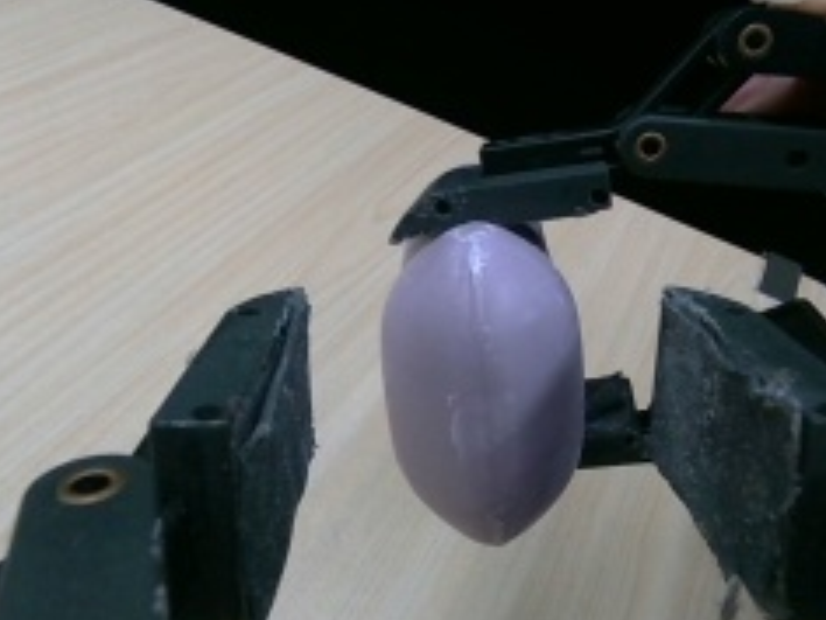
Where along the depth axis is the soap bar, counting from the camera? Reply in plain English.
Approximately 10.7 centimetres.
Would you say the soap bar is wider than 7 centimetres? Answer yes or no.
No.
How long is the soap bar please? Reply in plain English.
Looks like 4.9 centimetres.
